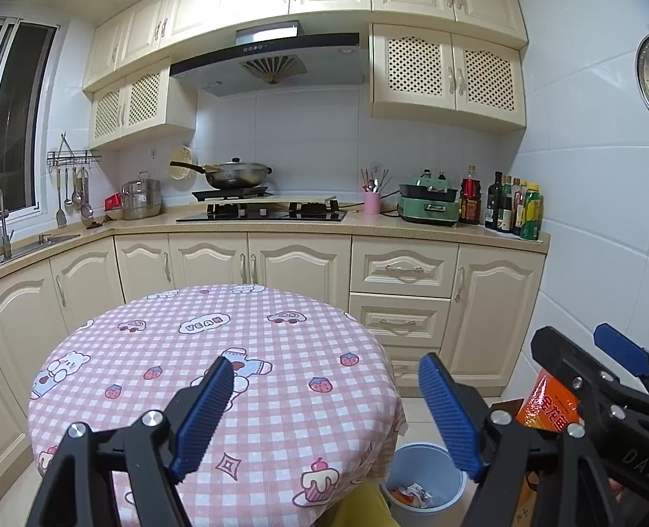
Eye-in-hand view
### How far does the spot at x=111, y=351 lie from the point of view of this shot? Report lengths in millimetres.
353 mm

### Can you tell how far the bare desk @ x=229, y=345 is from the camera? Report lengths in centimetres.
40.5 cm

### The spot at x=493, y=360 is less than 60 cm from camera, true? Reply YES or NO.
NO

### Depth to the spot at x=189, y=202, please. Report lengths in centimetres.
168.6 cm

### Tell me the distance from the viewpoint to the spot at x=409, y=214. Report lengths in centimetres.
113.0 cm

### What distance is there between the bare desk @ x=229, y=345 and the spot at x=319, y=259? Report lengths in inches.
27.4 in

